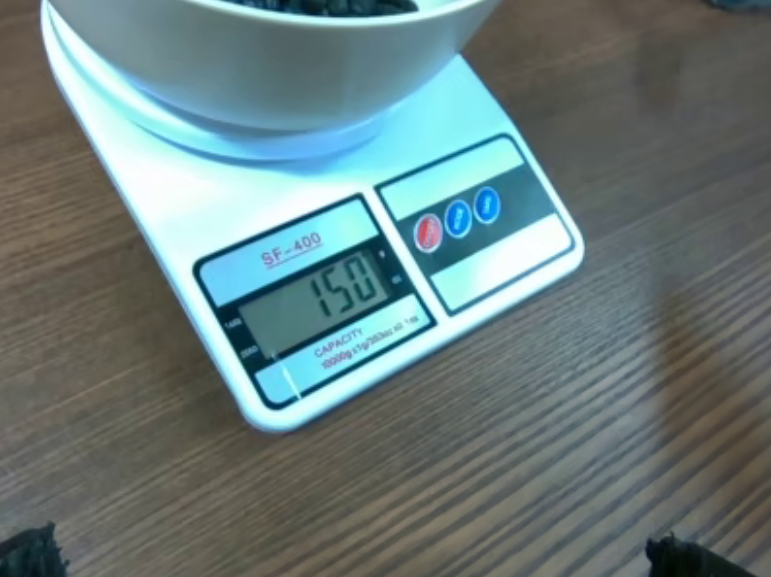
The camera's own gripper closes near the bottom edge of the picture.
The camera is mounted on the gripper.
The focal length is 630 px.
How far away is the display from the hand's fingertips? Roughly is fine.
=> about 5 inches
